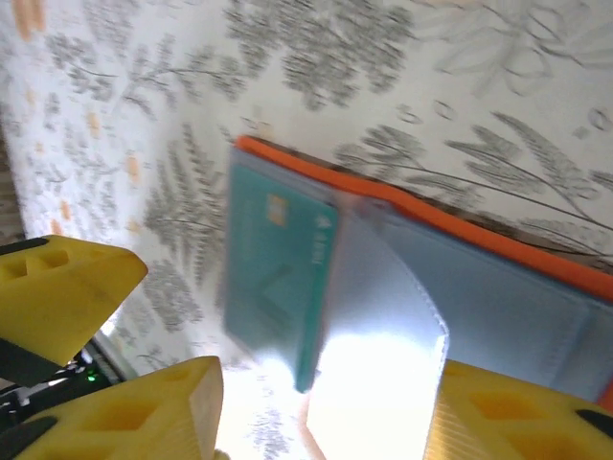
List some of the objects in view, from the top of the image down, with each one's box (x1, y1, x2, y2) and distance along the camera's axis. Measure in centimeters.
orange and gray wallet: [226, 136, 613, 402], 10.8 cm
teal bank card: [224, 165, 337, 391], 13.9 cm

